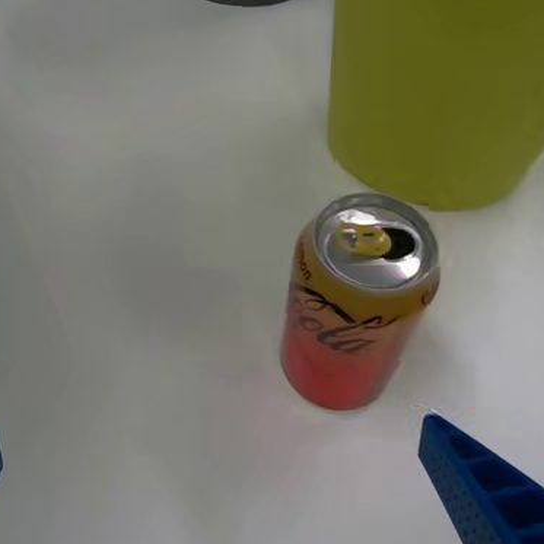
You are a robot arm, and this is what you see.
**Not the length, the width: how wide is the can? Reply in plain English.**
To grasp the can, the gripper must open about 2.4 inches.

**Distance of the can from the lens? Reply in plain English.**
The camera is separated from the can by 9.5 inches.

